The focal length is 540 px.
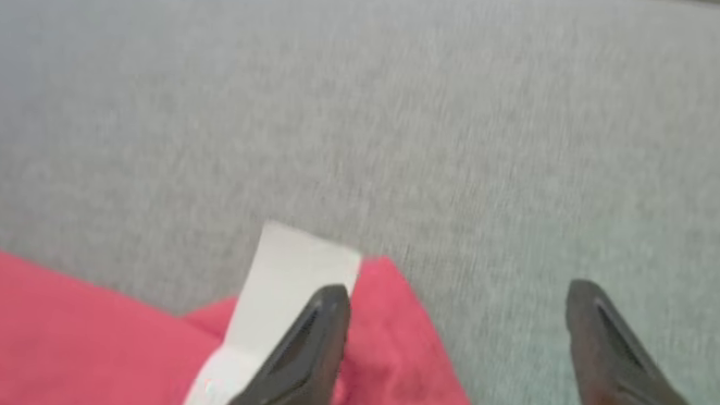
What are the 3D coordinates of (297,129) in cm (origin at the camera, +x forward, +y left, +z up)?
(20.0, 2.1, 2.6)

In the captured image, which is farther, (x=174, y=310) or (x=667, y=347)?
(x=174, y=310)

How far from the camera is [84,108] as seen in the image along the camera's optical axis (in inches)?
8.77

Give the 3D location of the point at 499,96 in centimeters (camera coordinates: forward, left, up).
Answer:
(19.9, -5.2, 4.0)

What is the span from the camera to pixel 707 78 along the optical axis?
7.65 inches

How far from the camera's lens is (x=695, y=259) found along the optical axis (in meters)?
0.146

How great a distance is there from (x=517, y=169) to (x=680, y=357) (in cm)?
7.8

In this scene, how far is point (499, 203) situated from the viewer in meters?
0.168

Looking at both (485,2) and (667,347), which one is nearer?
(667,347)

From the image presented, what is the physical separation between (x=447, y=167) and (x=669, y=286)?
80 mm

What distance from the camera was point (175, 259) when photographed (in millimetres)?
173

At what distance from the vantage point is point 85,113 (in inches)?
8.70

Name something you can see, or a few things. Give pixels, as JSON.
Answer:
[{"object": "white strip", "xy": [263, 311]}]

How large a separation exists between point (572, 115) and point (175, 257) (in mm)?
142

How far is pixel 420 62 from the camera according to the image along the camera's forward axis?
0.217 m

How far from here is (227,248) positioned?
0.566 ft

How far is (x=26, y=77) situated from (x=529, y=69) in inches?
7.92
